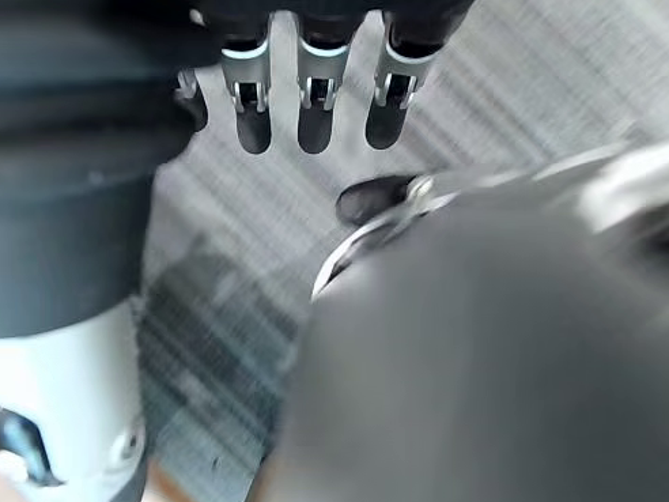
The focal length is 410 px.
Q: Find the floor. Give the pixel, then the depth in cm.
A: <624, 23>, 57 cm
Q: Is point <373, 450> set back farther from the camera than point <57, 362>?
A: Yep.
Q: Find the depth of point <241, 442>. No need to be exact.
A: Approximately 64 cm.
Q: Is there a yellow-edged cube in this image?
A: Nope.
